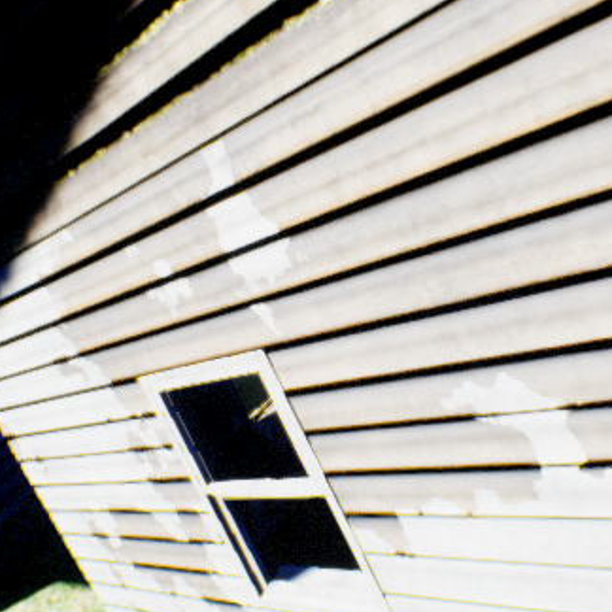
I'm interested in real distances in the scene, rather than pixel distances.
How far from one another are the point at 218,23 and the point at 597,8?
52.2 inches

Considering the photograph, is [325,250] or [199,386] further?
[199,386]

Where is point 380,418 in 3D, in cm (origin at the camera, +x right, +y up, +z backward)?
(32, -48, -263)

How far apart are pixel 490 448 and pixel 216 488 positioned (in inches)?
69.7

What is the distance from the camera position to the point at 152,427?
368cm

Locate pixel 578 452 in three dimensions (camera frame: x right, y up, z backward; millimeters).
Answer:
(979, -520, -2169)

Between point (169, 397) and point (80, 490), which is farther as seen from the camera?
point (80, 490)

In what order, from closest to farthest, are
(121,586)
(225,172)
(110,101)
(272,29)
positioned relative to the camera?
(272,29) → (225,172) → (110,101) → (121,586)

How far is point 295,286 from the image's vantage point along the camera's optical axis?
2.58 metres

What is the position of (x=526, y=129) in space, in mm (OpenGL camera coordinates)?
(671, 540, -1796)

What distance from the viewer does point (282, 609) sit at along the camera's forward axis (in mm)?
3716

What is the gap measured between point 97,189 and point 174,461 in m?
1.67

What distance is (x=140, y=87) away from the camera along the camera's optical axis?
2583 mm

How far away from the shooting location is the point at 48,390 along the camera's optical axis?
4.21 m

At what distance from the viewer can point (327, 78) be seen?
208 cm

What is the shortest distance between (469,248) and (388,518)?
4.74ft

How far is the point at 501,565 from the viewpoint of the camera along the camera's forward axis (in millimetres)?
2606

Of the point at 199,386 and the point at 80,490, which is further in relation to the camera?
the point at 199,386

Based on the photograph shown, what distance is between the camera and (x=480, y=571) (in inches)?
106

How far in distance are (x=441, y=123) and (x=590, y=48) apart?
1.59ft

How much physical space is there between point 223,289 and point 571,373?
60.4 inches

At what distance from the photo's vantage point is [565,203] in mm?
1825

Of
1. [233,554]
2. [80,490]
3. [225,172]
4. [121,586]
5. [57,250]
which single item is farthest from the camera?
[121,586]
